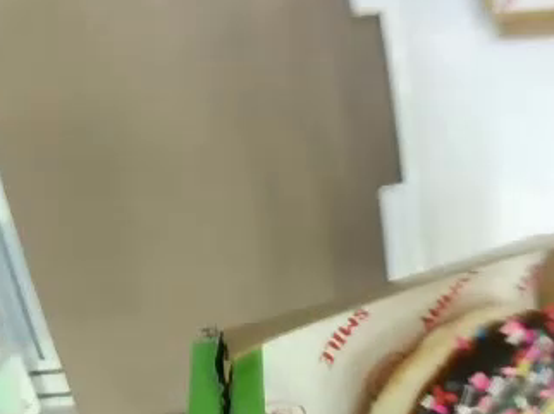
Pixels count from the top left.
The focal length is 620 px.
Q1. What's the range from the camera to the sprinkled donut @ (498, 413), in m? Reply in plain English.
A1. Looking through the camera, the sprinkled donut @ (498, 413) is about 0.170 m away.

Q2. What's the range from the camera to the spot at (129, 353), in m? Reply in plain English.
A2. Looking through the camera, the spot at (129, 353) is about 0.423 m away.

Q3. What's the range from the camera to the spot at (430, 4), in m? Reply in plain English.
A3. Looking through the camera, the spot at (430, 4) is about 0.340 m away.

